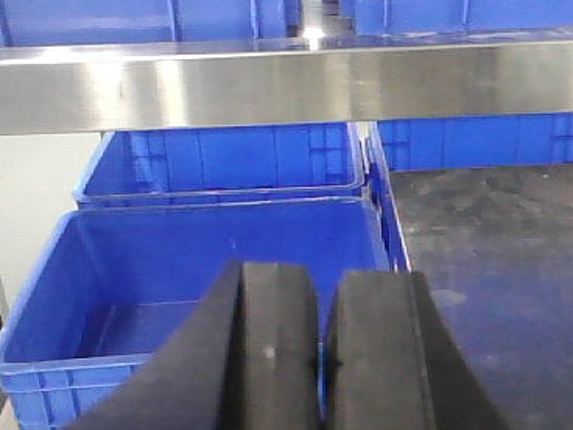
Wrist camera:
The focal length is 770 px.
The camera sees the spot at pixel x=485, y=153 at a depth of 1.298 m.
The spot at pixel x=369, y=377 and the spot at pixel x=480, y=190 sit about 0.506 m from each other.
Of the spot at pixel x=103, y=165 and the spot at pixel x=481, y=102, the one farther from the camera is the spot at pixel x=103, y=165.
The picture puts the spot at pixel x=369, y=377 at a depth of 0.092 m.
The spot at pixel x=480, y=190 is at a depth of 0.578 m.
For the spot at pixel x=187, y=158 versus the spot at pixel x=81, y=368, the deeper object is the spot at pixel x=187, y=158.
